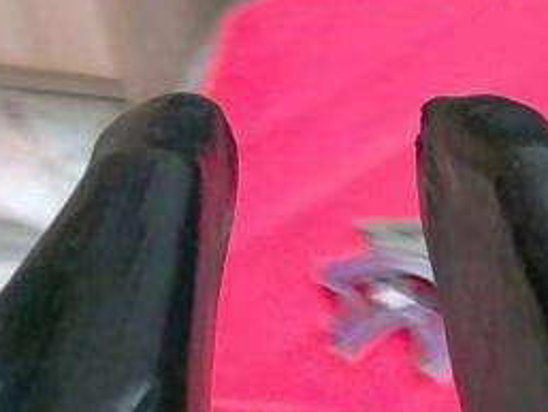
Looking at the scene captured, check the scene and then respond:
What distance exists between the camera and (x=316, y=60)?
410 millimetres

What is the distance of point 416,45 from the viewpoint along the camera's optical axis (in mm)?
413

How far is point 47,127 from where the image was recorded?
3.433 feet

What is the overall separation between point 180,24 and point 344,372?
81.6cm

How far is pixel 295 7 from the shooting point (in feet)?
1.46

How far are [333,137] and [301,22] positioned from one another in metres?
0.09

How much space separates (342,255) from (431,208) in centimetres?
22.6

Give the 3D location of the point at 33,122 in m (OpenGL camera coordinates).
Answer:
(-0.294, 0.103, -1.055)

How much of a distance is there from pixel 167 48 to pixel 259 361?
30.45 inches

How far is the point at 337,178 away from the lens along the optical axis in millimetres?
353

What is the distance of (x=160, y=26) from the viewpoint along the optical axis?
3.248ft

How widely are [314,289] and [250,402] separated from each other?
4.9 cm

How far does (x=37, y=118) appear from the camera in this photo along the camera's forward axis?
1.06 m

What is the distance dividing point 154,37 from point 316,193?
2.229 ft

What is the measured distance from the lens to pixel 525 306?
0.217 ft

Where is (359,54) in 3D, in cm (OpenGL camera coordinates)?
(4.1, 7.3, -41.2)

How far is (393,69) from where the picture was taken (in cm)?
40.2

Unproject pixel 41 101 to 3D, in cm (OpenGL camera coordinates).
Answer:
(-29.2, 13.2, -108.2)
